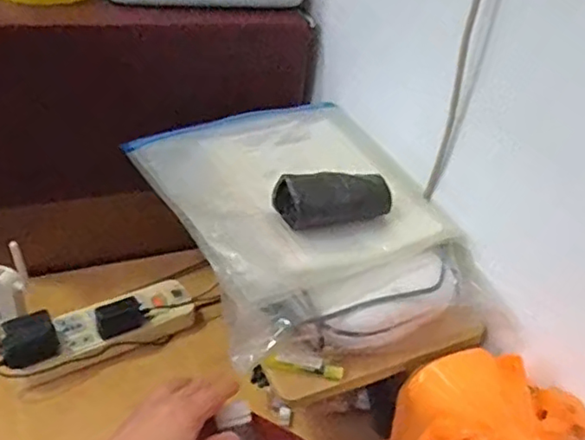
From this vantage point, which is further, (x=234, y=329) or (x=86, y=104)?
(x=86, y=104)

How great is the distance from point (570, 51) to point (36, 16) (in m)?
0.639

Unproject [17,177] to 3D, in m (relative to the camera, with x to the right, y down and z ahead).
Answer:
(-0.398, -0.062, 0.866)

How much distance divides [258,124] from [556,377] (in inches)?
17.22

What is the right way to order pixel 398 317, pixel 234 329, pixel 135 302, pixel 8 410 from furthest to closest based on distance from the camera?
1. pixel 135 302
2. pixel 8 410
3. pixel 398 317
4. pixel 234 329

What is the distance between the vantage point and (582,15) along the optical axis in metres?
0.538

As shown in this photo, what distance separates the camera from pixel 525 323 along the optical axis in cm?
59.0

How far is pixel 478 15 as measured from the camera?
0.540 m

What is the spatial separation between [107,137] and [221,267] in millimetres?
443

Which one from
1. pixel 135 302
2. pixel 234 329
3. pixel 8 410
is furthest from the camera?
pixel 135 302

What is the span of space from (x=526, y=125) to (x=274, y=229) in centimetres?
26.3

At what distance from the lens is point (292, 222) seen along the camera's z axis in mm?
571

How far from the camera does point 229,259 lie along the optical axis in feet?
1.738

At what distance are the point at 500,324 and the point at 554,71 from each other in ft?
0.818

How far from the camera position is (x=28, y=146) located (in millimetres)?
836

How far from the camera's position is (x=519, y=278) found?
0.596m

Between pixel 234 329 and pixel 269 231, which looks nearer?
pixel 234 329

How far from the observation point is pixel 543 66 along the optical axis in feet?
1.825

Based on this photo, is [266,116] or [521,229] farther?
[266,116]

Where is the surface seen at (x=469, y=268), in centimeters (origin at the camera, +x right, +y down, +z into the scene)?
(17.9, 4.9, 60.4)

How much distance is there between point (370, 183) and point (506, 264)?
161 millimetres

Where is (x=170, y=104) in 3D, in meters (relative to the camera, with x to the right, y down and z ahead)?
(-0.186, -0.175, 0.906)

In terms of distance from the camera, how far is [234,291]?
20.23 inches
